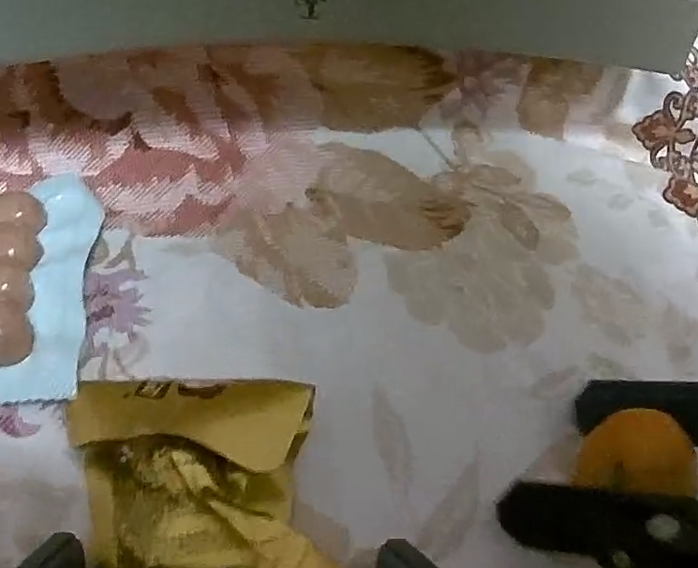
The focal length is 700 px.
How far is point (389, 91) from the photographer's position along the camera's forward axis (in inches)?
10.42

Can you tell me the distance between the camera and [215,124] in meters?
0.25

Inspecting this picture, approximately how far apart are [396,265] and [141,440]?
0.11 meters

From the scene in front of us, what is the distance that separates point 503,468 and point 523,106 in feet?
0.54

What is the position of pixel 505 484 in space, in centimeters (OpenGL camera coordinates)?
(4.2, -5.1, -17.6)

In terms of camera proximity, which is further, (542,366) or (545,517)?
(542,366)

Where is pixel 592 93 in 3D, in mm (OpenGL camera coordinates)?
(108, 85, -287)

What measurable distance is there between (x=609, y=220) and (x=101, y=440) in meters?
0.21

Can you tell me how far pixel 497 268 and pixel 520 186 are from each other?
0.05 meters

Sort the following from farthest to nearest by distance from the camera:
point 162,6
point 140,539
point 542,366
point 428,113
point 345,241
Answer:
point 428,113 > point 345,241 > point 542,366 > point 162,6 > point 140,539

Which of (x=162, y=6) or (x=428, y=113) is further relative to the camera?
(x=428, y=113)

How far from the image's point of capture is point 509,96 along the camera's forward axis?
279 mm

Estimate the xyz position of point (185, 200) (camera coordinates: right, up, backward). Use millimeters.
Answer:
(-54, 29, -231)

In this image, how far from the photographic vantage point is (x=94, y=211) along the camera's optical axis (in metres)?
0.21

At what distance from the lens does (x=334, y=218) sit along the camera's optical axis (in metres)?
0.24

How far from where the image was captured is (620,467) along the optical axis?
0.512 ft

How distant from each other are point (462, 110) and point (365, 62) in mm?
47

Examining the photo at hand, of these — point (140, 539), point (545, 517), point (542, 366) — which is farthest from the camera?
point (542, 366)

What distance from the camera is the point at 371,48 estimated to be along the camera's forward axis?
252mm

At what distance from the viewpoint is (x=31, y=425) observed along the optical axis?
0.16 meters

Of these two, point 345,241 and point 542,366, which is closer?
point 542,366

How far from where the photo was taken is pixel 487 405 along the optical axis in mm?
193

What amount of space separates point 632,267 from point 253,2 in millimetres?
167
